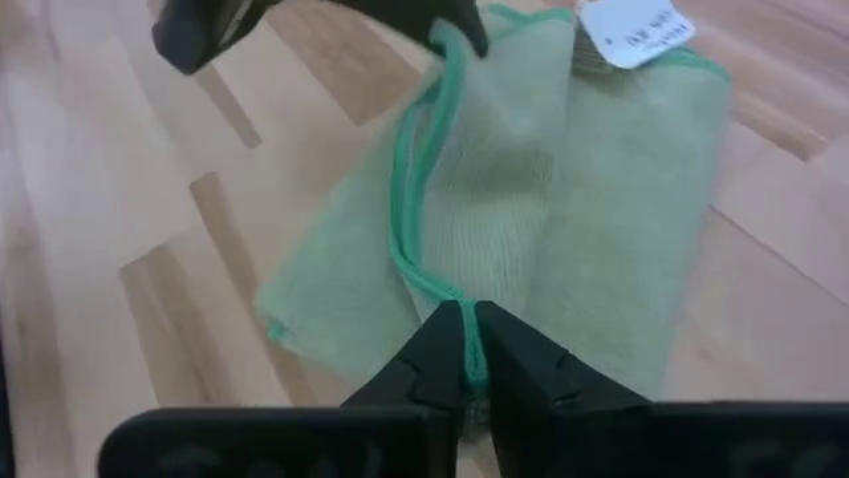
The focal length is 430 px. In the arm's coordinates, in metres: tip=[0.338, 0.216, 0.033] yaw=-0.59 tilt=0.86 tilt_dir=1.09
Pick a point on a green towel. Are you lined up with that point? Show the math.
Green towel: pixel (520, 201)
Spot straight below the gripper: (473, 361)
Error right in the image ≈ 0.021 m
Error up in the image ≈ 0.051 m
Image right, in the arm's axes = (cos(yaw), sin(yaw)) = (cos(-0.59), sin(-0.59)) = (0.831, -0.556)
Image up, in the arm's axes = (-sin(yaw), cos(yaw)) = (0.556, 0.831)
Move = error right · image right + error up · image up = 0.021 · (0.831, -0.556) + 0.051 · (0.556, 0.831) = (0.046, 0.031) m
Goal = tip + move = (0.338, 0.216) + (0.046, 0.031) = (0.384, 0.247) m
Length of the move = √(0.046² + 0.031²) = 0.055 m
Lined up (within 0.02 m)? 0.055 ≥ 0.02, so no
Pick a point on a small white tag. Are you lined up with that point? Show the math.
Small white tag: pixel (634, 28)
Spot straight below the gripper: (473, 361)
Error right in the image ≈ 0.079 m
Error up in the image ≈ 0.139 m
Image right, in the arm's axes = (cos(yaw), sin(yaw)) = (cos(-0.59), sin(-0.59)) = (0.831, -0.556)
Image up, in the arm's axes = (-sin(yaw), cos(yaw)) = (0.556, 0.831)
Move = error right · image right + error up · image up = 0.079 · (0.831, -0.556) + 0.139 · (0.556, 0.831) = (0.143, 0.072) m
Goal = tip + move = (0.338, 0.216) + (0.143, 0.072) = (0.481, 0.288) m
Length of the move = √(0.143² + 0.072²) = 0.160 m
Lined up (within 0.02 m)? 0.160 ≥ 0.02, so no
